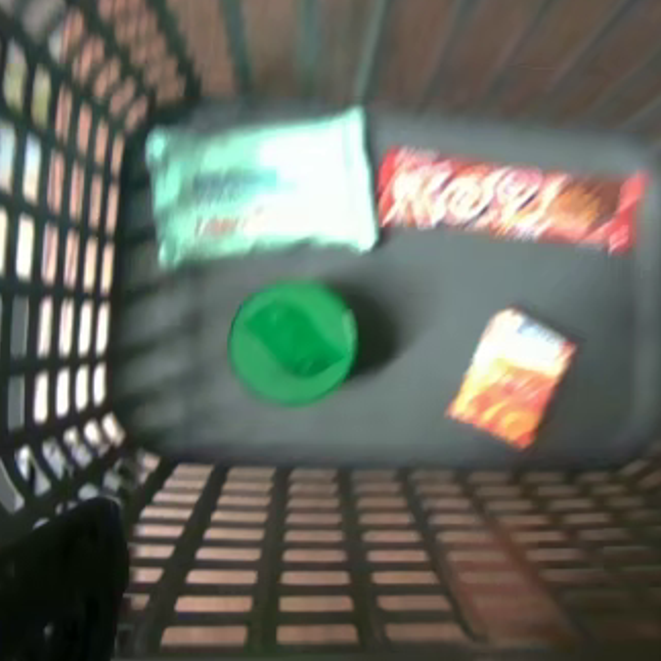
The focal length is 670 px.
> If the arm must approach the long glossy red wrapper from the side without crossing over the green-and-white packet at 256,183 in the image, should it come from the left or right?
Right.
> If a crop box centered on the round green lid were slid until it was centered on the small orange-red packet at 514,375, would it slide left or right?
Right.
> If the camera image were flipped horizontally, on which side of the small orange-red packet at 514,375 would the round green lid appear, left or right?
Right.
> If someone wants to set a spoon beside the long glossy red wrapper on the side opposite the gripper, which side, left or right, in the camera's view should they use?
Right.
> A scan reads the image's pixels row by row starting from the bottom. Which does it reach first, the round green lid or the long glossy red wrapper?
The round green lid.
